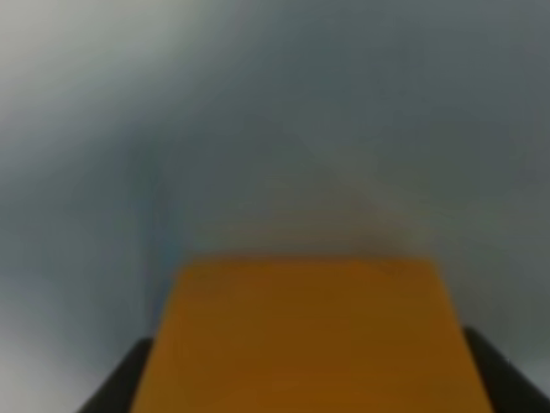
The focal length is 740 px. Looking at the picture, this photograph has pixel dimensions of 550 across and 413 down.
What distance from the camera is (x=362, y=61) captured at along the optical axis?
10.4cm

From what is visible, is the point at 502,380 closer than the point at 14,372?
Yes

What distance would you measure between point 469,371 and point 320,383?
1.9 centimetres

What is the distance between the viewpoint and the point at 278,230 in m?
0.12

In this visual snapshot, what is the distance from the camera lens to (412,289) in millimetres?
110

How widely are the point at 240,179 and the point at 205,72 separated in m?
0.02

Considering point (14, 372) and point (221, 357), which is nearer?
point (221, 357)

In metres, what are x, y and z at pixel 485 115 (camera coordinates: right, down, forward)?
(0.030, -0.013, 0.107)

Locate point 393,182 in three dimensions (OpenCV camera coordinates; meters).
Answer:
(0.018, -0.004, 0.111)

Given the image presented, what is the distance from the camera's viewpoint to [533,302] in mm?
119

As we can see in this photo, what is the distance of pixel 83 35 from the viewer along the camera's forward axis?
0.10 meters

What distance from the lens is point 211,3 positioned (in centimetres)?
10.2

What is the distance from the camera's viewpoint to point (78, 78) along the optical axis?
0.348 feet

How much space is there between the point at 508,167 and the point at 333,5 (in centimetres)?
3.5

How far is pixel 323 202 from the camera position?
0.11 metres
